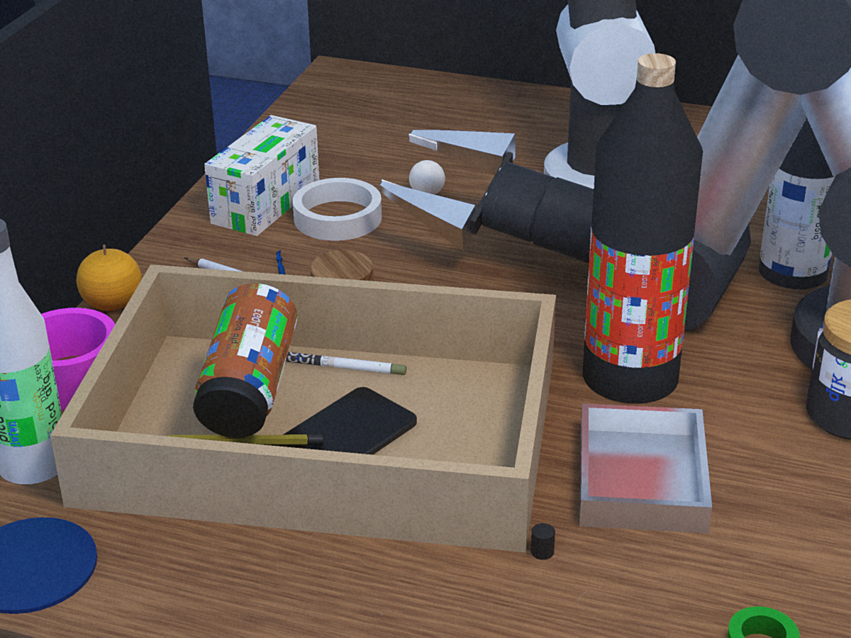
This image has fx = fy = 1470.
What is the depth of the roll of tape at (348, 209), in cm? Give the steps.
Physical size ≈ 9.3 cm
Endpoints: (293, 209), (381, 209)
Size in pixels = 381 − 293 = 88 px
Distance from the camera = focal length × physical size / size in pixels = 1470 × 9.3 / 88 = 155.4 cm
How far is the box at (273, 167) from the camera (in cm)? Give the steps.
Physical size ≈ 14.9 cm
Endpoints: (209, 215), (316, 136)
Size in pixels = √((316 − 209)² + (215 − 136)²) = 133 px
Distance from the camera = focal length × physical size / size in pixels = 1470 × 14.9 / 133 = 164.7 cm
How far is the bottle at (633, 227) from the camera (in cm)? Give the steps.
Physical size ≈ 8.6 cm
Endpoints: (591, 223), (693, 233)
Size in pixels = √((693 − 591)² + (233 − 223)²) = 102 px
Distance from the camera = focal length × physical size / size in pixels = 1470 × 8.6 / 102 = 123.9 cm
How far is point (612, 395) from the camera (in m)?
1.319
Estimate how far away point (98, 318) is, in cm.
135.3
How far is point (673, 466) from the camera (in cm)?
123.9
